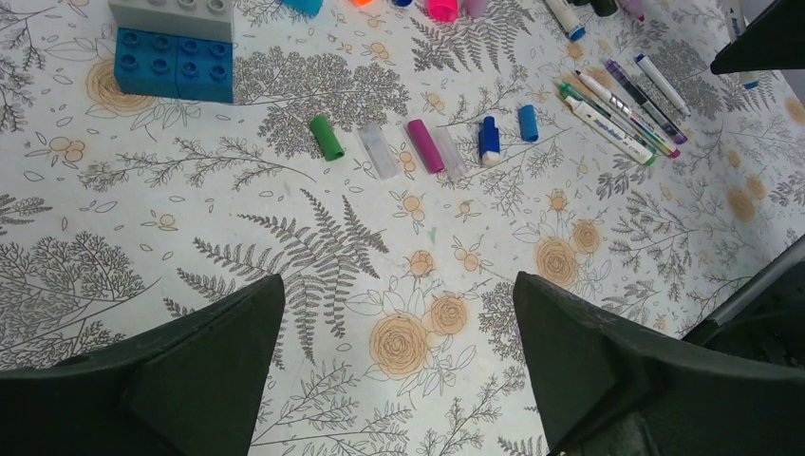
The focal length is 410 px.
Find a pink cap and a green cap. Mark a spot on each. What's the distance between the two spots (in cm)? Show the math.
Pink cap: pixel (418, 130), depth: about 30.5 cm
Green cap: pixel (320, 125), depth: about 28.1 cm
Gap in the image plane: about 6.8 cm
Depth gap = 30.5 - 28.1 = 2.4 cm
Distance = sqrt(gap in the image plane^2 + depth gap^2) = sqrt(6.8^2 + 2.4^2) = 7.2 cm
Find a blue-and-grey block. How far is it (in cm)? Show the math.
Location: (146, 49)
Opposite edges: (144, 94), (150, 32)
Span in the image = sqrt((150 - 144)^2 + (94 - 32)^2) = 62 px
Physical span: about 3.7 cm
Distance = focal length * physical span / span in the image = 410 * 3.7 / 62 = 24.5 cm
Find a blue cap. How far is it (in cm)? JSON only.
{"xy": [527, 114], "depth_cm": 34.9}
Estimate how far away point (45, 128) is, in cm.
23.0
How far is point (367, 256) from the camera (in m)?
0.273
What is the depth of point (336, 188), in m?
0.280
